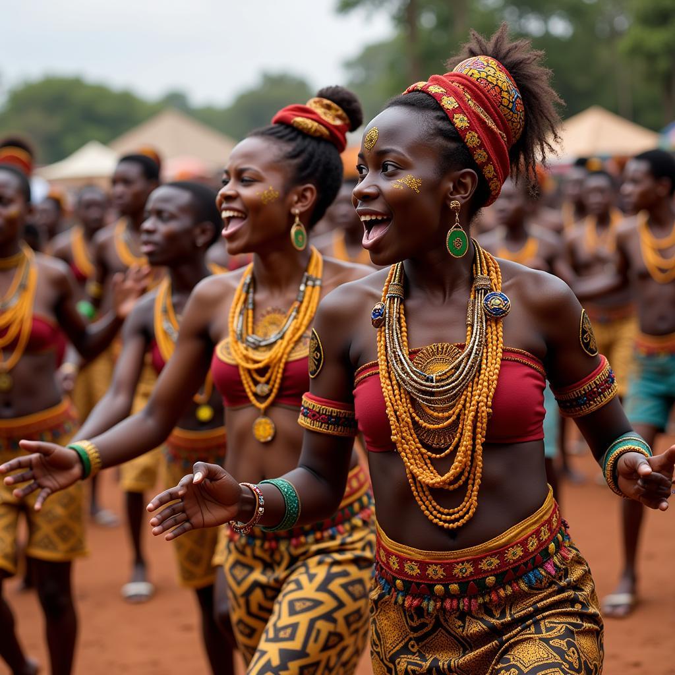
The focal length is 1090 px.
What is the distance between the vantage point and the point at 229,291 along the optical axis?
442 centimetres

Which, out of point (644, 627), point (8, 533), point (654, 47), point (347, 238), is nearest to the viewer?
point (8, 533)

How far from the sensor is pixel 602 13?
5203 centimetres

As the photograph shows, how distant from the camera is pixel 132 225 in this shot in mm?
9297

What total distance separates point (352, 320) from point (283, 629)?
1.13 meters

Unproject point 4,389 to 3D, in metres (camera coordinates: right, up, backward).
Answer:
(-1.75, -0.27, -5.70)

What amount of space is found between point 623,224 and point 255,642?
462cm

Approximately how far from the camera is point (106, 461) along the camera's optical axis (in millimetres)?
4016

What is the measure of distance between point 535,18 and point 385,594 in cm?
5293

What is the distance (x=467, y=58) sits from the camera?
3293 millimetres

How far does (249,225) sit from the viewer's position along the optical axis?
4242mm

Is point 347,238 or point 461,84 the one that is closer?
point 461,84

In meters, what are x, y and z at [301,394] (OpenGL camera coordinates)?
(-0.13, -0.21, -4.08)

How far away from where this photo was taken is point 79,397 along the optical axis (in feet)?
31.5

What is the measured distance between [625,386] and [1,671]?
225 inches

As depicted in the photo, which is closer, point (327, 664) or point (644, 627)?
point (327, 664)

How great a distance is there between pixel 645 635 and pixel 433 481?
160 inches

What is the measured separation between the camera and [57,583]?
215 inches

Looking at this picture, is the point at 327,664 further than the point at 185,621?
No

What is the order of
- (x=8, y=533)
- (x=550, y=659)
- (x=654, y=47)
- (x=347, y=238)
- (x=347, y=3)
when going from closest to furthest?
(x=550, y=659)
(x=8, y=533)
(x=347, y=238)
(x=654, y=47)
(x=347, y=3)

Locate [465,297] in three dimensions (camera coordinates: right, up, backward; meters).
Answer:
(0.36, 0.11, -3.11)

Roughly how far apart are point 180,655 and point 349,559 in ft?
10.1

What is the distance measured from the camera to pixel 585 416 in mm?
3096
